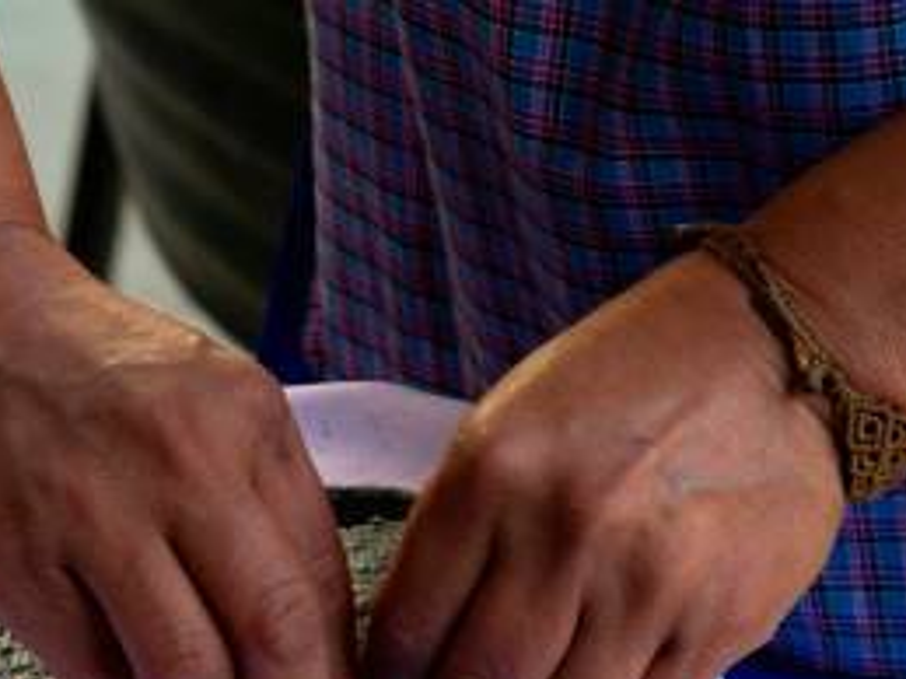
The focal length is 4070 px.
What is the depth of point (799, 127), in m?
0.791
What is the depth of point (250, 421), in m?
0.742
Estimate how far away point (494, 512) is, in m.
0.731
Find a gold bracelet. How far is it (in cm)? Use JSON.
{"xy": [816, 372], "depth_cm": 75.1}
